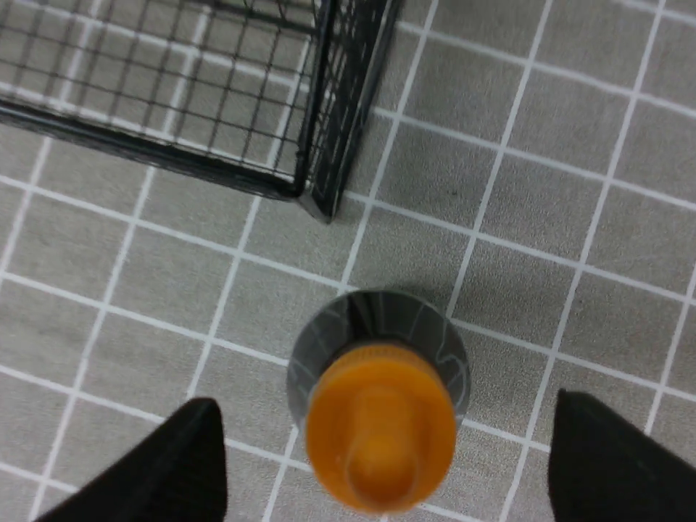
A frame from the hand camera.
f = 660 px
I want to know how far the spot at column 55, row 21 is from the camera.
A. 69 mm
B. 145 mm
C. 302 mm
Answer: C
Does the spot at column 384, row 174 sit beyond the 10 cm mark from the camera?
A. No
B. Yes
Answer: B
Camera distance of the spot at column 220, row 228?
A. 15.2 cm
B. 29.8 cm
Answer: B
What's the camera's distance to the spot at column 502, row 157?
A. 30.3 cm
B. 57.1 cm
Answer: A
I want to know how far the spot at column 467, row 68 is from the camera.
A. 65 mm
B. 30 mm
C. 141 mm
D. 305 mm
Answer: D
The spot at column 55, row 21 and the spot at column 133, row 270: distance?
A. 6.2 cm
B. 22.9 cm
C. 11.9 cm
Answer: C
